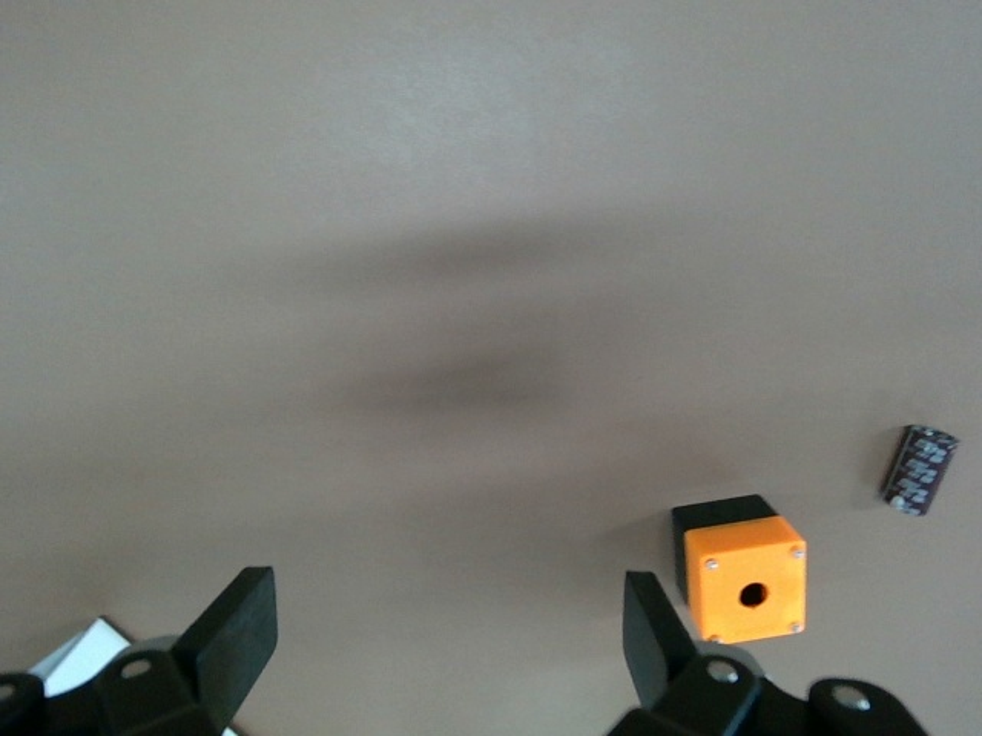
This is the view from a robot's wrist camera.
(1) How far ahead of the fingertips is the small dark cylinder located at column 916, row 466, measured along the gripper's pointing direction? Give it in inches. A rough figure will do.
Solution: about 10 inches
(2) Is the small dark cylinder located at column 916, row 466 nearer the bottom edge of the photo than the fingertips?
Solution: no
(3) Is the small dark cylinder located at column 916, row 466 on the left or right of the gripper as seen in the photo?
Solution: right
